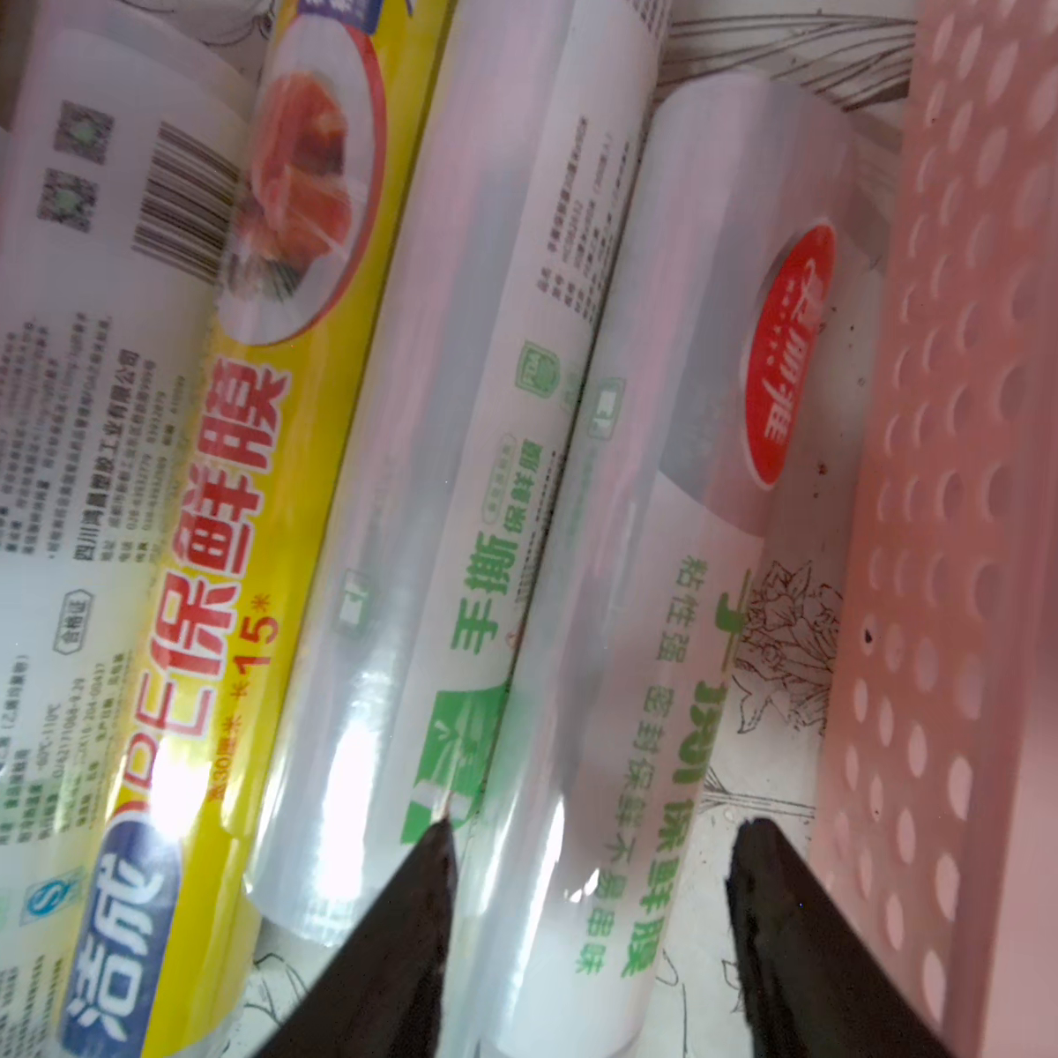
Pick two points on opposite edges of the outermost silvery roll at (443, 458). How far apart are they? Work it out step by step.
Physical span: about 4.4 cm
Endpoints: (352, 436), (556, 486)
Apparent span = sqrt((556 - 352)^2 + (486 - 436)^2) = 210 px
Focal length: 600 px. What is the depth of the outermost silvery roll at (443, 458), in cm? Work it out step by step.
Distance from the camera = focal length * physical span / apparent span = 600 * 4.4 / 210 = 12.6 cm
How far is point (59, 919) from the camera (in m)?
0.138
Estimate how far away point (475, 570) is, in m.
0.122
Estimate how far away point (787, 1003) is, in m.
0.079
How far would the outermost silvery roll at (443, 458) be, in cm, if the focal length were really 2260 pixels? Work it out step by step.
Distance from the camera = focal length * physical span / apparent span = 2260 * 4.4 / 210 = 47.4 cm
